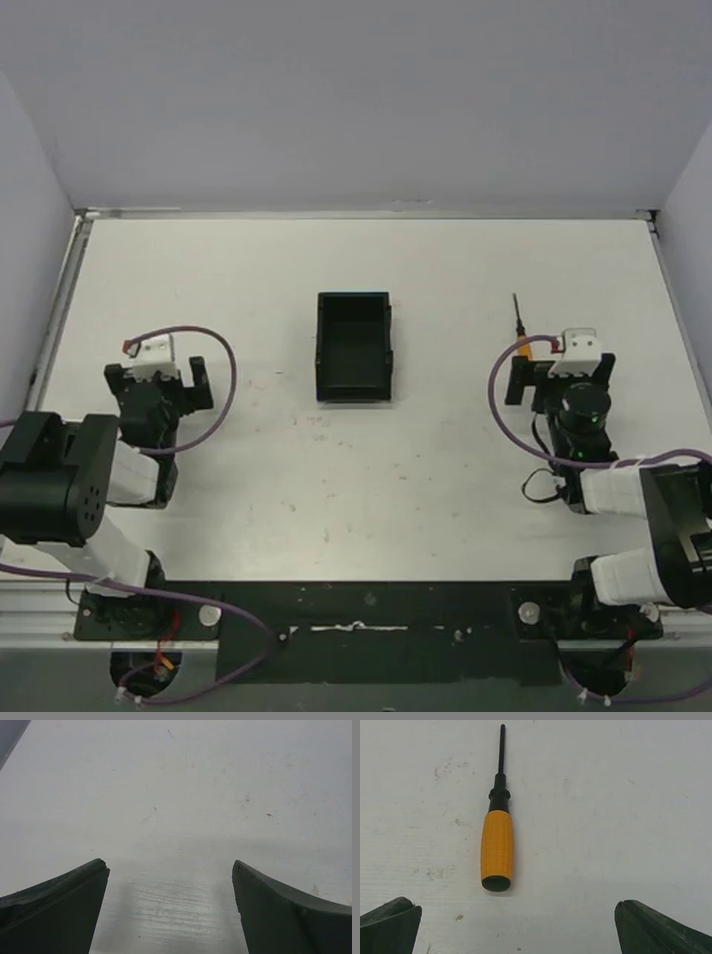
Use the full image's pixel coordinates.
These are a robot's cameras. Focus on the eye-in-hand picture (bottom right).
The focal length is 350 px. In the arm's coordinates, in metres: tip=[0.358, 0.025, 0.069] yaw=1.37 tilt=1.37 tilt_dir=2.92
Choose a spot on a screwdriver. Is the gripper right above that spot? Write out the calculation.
Screwdriver: pixel (497, 838)
Spot straight below the gripper: (510, 949)
Gap right in the image: about -0.010 m
Gap up in the image: about 0.067 m
Image right, in the arm's axes = (cos(yaw), sin(yaw)) = (cos(1.37), sin(1.37)) = (0.199, 0.980)
Image up, in the arm's axes = (-sin(yaw), cos(yaw)) = (-0.980, 0.199)
Move = gap right * image right + gap up * image up = -0.010 * (0.199, 0.980) + 0.067 * (-0.980, 0.199) = (-0.068, 0.004) m
Target = tip + move = (0.358, 0.025) + (-0.068, 0.004) = (0.290, 0.029) m
Distance to move = sqrt((-0.068)^2 + 0.004^2) = 0.068 m
Lined up (within 0.02 m)? 0.068 >= 0.02, so no
